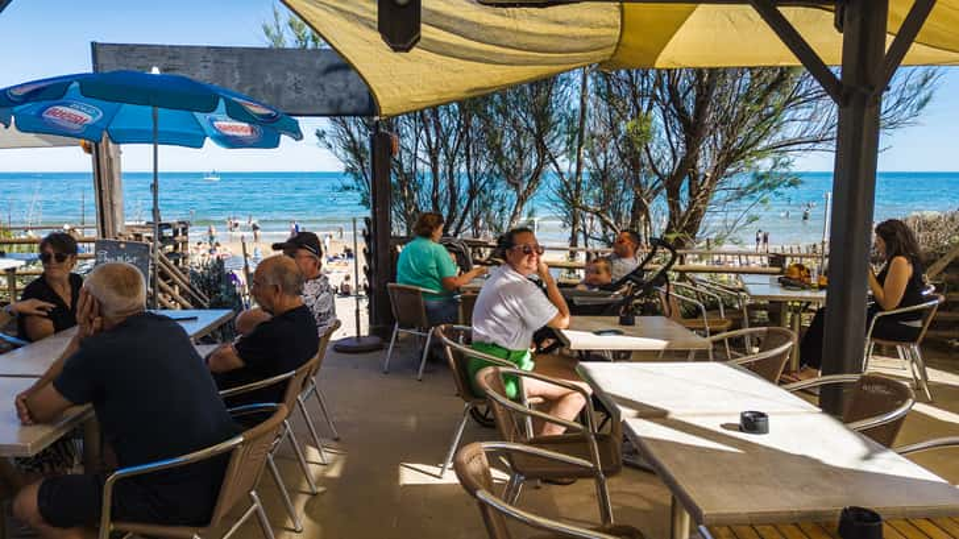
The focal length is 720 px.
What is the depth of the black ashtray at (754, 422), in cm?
213.1
